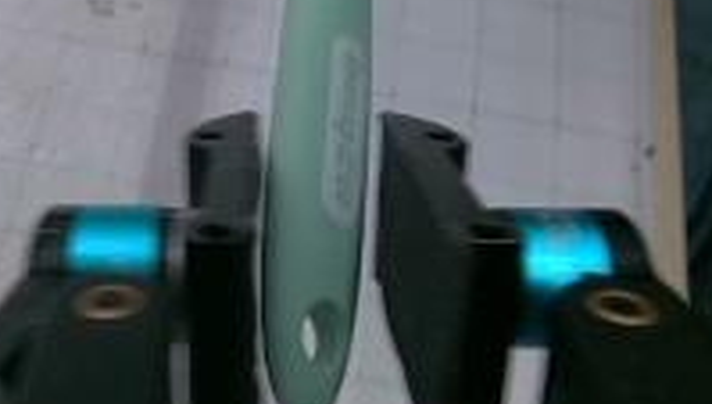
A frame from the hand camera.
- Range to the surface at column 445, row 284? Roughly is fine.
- 3 inches.
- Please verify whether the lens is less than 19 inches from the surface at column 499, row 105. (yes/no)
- Yes.
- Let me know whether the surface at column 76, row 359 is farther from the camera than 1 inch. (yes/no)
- Yes.
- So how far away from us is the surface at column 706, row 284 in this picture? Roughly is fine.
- 13 inches.
